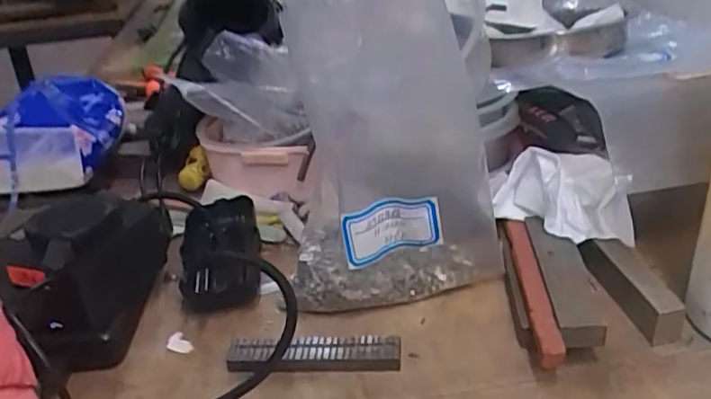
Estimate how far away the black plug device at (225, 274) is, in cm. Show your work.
Endpoints: (220, 198), (219, 311)
Actual span: about 7.9 cm
Apparent span = sqrt((220 - 219)^2 + (311 - 198)^2) = 113 px
Focal length: about 620 px
Distance = focal length * actual span / apparent span = 620 * 7.9 / 113 = 43.3 cm
